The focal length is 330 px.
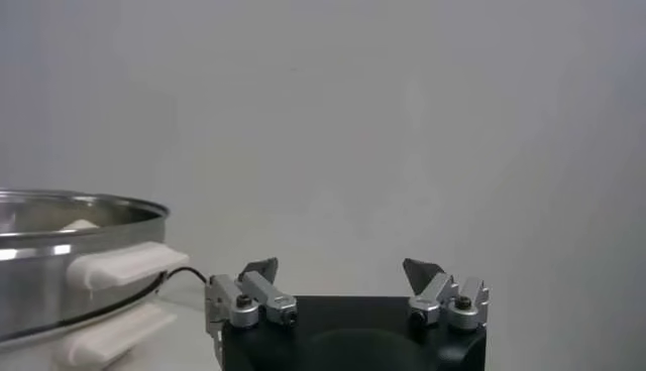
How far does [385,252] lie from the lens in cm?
54.0

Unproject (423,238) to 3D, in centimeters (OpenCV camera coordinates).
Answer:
(15.3, 8.2, 52.3)

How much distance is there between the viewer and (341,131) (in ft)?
1.839

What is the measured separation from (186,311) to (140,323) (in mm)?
365

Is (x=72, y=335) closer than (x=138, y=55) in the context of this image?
Yes

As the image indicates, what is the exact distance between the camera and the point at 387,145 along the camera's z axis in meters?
0.539

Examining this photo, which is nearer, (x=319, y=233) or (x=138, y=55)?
(x=319, y=233)

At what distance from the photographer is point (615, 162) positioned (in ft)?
1.476

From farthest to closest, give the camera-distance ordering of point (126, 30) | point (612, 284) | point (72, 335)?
point (126, 30) → point (612, 284) → point (72, 335)

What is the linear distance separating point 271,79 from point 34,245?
0.450 metres

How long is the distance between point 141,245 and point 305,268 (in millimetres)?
321

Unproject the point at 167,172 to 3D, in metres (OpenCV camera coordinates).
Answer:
(-0.316, -0.028, 0.651)

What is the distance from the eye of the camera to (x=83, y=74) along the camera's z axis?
0.700 meters

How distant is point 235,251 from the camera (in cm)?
61.4

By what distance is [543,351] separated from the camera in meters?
0.475

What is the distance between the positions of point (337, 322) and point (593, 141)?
49.6 centimetres

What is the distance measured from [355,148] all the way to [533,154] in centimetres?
26.4

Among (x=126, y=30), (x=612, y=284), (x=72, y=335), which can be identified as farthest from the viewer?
(x=126, y=30)

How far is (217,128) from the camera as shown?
62.2 cm

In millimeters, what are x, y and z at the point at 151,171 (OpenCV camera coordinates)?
(-351, -30, 660)

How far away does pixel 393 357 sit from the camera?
12.0 centimetres

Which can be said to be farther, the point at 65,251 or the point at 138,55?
the point at 138,55

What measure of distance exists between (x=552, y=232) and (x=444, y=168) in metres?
0.174
